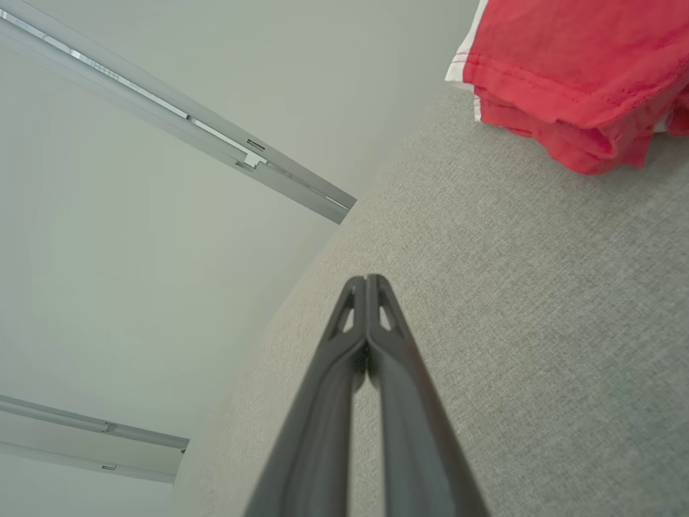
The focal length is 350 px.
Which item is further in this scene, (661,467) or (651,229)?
(651,229)

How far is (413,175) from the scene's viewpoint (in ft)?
1.070

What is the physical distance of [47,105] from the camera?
60.5cm

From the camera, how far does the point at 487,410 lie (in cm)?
16.8

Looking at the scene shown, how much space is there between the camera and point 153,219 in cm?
74.8

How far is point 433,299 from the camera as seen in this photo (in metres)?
0.228

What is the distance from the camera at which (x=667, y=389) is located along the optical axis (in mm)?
115

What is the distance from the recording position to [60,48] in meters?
0.562

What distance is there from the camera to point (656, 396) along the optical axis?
0.117 meters

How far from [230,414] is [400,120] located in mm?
589

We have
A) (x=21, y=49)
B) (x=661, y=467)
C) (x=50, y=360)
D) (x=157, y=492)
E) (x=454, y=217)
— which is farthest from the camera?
(x=157, y=492)

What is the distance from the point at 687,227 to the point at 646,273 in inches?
0.87

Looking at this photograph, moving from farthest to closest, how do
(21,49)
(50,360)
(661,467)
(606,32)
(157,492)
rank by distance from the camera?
(157,492) > (50,360) > (21,49) > (606,32) > (661,467)

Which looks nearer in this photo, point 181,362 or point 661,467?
point 661,467

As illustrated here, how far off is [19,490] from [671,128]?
4.856 ft

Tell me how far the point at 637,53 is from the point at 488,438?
6.68 inches

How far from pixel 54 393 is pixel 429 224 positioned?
1205mm

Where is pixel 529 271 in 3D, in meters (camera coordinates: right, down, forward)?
(0.095, 0.007, 0.178)

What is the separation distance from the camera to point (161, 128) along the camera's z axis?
65.0 cm

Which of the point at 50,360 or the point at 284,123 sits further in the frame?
the point at 50,360

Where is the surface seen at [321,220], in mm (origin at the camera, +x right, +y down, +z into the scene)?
(-48, -85, 796)

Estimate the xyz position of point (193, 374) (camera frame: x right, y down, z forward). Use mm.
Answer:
(-431, 334, 1027)

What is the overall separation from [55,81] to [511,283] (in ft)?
2.515
